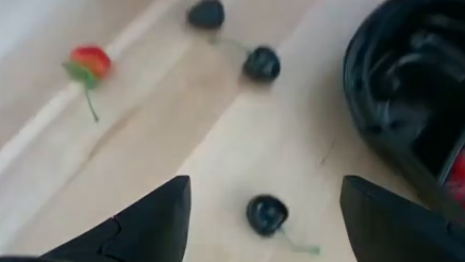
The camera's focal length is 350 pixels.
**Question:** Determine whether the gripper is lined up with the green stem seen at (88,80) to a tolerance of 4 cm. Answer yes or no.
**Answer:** no

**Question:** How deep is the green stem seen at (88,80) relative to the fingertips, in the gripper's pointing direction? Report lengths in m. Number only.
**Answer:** 0.125

